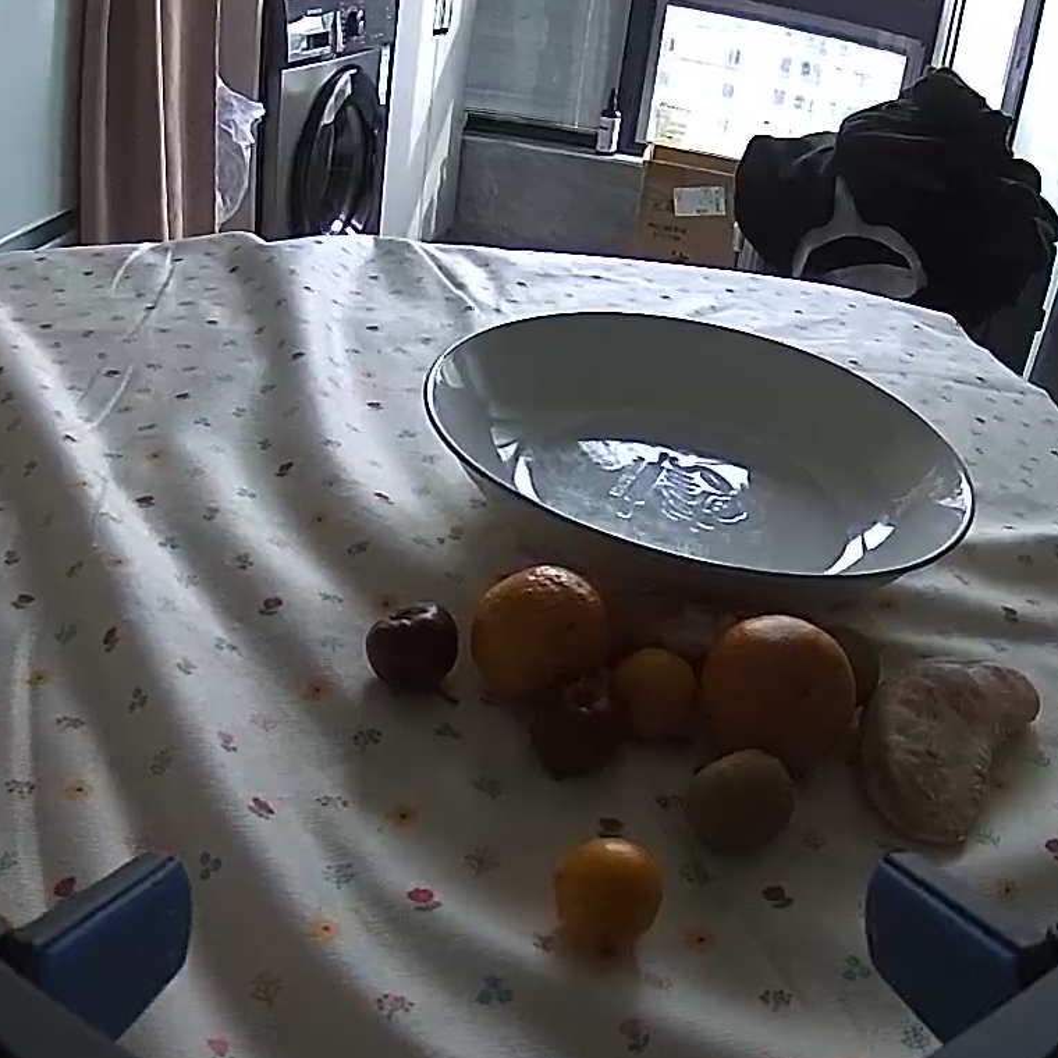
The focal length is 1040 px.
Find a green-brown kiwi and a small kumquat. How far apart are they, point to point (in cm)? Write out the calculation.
Green-brown kiwi: at (739, 801), depth ~ 25.2 cm
Small kumquat: at (607, 893), depth ~ 22.4 cm
Gap across the image ~ 3.8 cm
Depth gap = 25.2 - 22.4 = 2.8 cm
Distance = sqrt(gap across the image**2 + depth gap**2) = sqrt(3.8**2 + 2.8**2) = 4.7 cm
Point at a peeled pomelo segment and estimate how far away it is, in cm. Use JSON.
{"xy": [941, 753], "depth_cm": 27.6}
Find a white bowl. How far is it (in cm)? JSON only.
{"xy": [893, 446], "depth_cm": 40.6}
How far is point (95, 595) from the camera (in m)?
0.297
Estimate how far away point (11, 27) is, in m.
0.924
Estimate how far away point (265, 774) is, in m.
0.254
